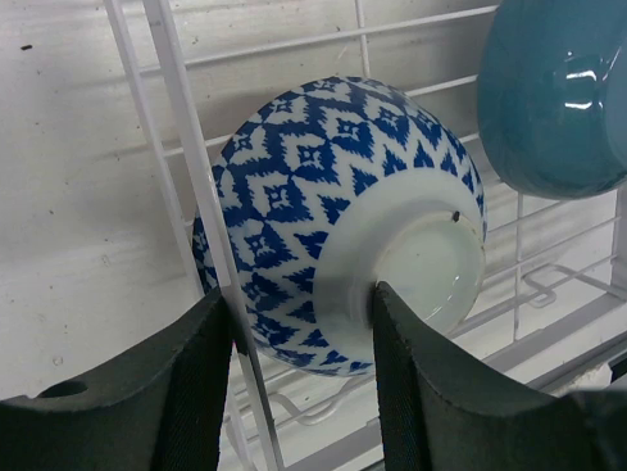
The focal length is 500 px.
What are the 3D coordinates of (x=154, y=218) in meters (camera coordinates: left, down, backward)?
(0.066, -0.007, -0.209)

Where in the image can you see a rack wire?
(153,0)

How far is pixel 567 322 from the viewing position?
0.950ft

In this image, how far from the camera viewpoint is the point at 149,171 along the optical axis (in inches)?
7.97

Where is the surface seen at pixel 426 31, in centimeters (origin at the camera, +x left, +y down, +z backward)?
(-5.6, -10.1, -24.5)

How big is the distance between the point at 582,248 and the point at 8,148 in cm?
36.5

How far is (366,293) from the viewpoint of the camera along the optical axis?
14.8 centimetres

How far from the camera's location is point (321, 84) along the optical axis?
0.570 ft

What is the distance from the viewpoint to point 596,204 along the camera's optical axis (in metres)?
0.360

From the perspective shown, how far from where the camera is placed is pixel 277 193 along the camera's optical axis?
147mm

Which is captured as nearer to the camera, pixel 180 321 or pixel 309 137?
pixel 180 321

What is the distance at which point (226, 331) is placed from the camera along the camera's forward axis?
0.131 m

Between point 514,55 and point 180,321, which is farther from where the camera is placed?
point 514,55

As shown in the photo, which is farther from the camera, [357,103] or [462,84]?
[462,84]

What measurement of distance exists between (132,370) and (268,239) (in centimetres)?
6.8

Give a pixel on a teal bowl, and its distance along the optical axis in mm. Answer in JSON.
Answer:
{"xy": [595, 64], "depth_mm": 184}

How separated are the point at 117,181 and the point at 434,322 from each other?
132mm

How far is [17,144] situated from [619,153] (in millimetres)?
233

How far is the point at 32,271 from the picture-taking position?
0.193m
